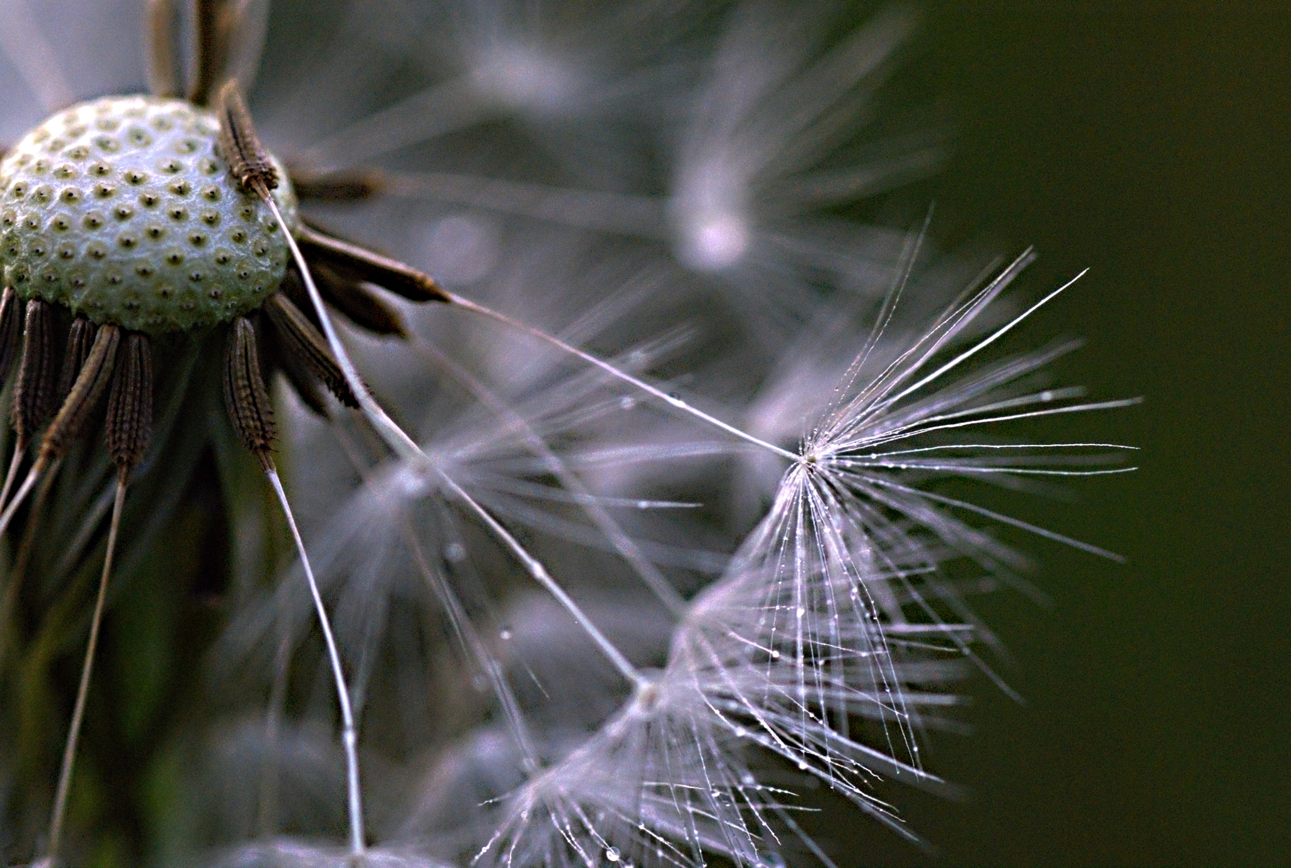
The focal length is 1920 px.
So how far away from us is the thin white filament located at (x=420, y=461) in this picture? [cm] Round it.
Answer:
About 4 centimetres.
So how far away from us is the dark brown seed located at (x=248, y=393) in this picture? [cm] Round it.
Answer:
About 4 centimetres.
